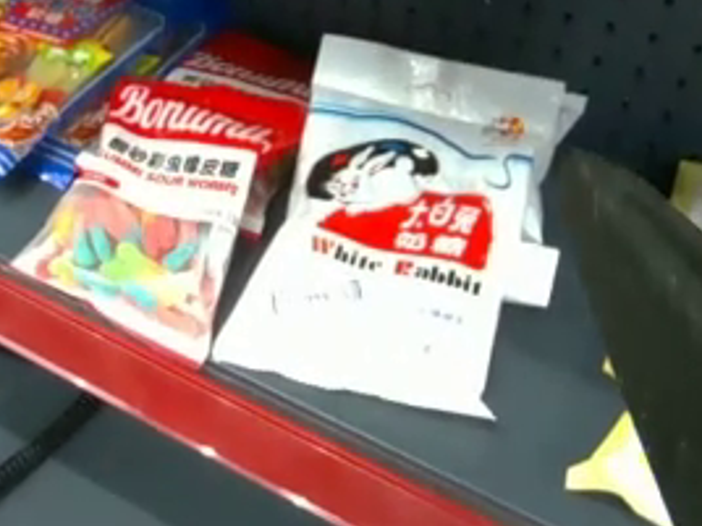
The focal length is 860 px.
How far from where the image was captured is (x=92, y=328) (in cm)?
46.1

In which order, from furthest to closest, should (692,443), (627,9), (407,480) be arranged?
(627,9) → (407,480) → (692,443)

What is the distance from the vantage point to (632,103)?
59.8 centimetres

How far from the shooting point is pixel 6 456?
2.659ft

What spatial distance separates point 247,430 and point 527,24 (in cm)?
32.3

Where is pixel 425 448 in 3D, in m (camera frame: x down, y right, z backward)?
(0.090, 0.033, -0.438)

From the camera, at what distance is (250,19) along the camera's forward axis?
657mm

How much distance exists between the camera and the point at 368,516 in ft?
1.449

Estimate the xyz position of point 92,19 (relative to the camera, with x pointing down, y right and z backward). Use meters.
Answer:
(-0.174, -0.182, -0.586)

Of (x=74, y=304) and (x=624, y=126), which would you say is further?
(x=624, y=126)

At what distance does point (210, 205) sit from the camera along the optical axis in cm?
47.9

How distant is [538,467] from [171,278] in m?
0.202

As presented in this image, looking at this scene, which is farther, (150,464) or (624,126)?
(150,464)

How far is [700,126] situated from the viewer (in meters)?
0.595

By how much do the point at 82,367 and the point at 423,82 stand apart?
10.34 inches

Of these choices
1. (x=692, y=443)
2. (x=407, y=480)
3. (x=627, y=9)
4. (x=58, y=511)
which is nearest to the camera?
(x=692, y=443)

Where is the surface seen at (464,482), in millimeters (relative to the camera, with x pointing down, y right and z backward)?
(103, 50, -431)

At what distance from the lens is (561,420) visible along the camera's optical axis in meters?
0.459

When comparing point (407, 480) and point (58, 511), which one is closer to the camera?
point (407, 480)

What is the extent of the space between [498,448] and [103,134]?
0.278 m

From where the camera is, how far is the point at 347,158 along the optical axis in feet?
1.643

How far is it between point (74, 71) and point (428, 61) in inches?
9.04

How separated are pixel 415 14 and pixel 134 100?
208 mm
